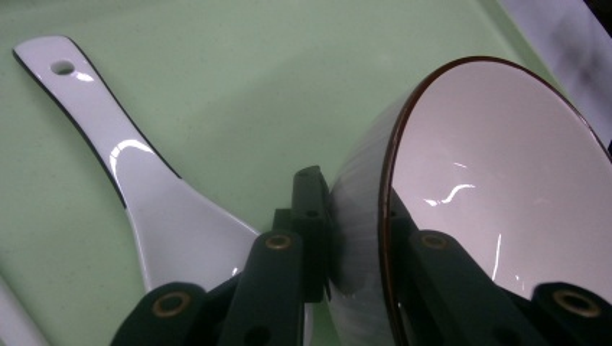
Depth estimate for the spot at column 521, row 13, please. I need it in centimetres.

roughly 29.5 centimetres

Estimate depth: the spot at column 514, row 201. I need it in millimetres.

roughly 118 millimetres

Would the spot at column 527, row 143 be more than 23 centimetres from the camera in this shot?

no

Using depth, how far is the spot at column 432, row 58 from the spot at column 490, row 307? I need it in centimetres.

roughly 19.8 centimetres

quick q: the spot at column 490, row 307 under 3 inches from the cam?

yes

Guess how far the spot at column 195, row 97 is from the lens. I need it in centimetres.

roughly 13.1 centimetres

